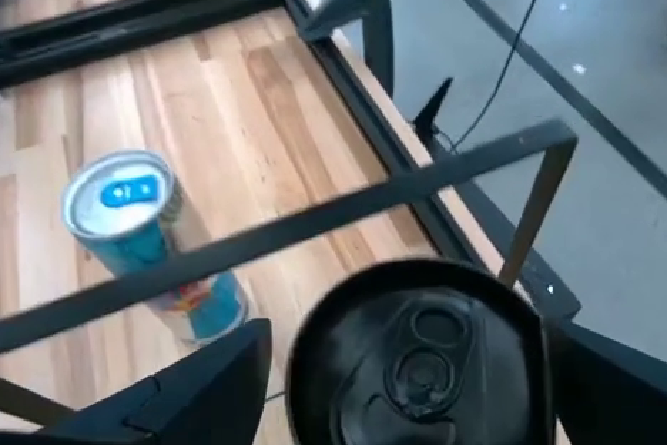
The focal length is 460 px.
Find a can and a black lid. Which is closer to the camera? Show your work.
Can: pixel (131, 218), depth: about 20.3 cm
Black lid: pixel (422, 417), depth: about 9.0 cm
Compare the depths: 9.0 < 20.3
Answer: black lid
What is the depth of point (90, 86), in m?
0.46
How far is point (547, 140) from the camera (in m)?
0.15
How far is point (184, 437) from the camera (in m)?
0.07
